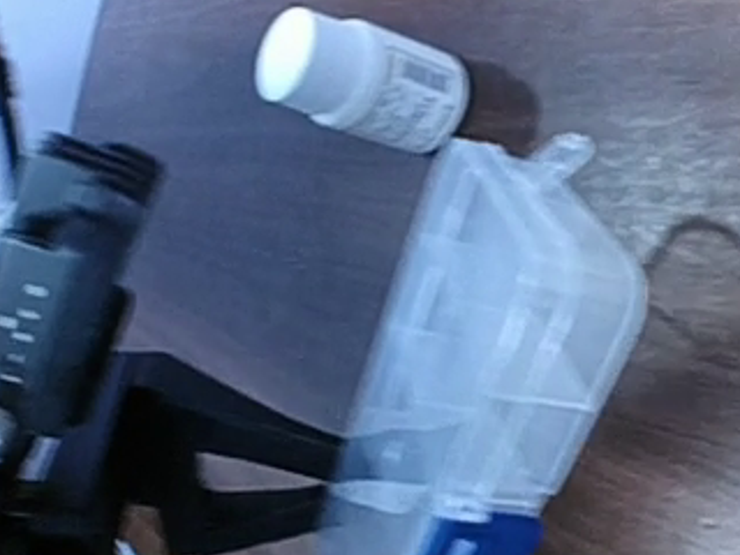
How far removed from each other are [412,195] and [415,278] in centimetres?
7.8

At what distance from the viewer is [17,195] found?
0.409ft

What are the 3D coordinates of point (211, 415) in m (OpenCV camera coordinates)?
(-0.043, 0.037, 0.206)

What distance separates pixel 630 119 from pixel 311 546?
0.191 metres

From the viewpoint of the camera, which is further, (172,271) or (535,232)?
(172,271)

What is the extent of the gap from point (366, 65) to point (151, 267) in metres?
0.247

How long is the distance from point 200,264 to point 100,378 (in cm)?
23.2

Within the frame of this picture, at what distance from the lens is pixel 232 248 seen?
0.352 meters

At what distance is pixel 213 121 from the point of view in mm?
384

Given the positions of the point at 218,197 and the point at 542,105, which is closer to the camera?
the point at 542,105

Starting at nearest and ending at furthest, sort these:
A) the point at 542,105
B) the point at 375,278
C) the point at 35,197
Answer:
the point at 35,197 < the point at 542,105 < the point at 375,278

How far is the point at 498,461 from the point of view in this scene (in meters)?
0.131

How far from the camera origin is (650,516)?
0.578 feet

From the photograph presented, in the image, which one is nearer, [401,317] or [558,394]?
[558,394]

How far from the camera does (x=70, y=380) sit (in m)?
0.136

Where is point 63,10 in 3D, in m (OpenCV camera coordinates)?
(-0.270, -0.229, 0.623)

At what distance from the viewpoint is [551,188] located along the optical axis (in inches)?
5.69

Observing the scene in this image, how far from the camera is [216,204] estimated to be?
14.61 inches

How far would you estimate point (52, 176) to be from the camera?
127 mm

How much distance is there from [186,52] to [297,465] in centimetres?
29.2

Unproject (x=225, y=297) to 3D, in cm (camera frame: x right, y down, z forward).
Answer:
(-6.6, 0.9, 35.3)

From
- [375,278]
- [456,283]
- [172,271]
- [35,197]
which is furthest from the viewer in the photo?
[172,271]

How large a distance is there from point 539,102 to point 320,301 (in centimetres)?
11.7
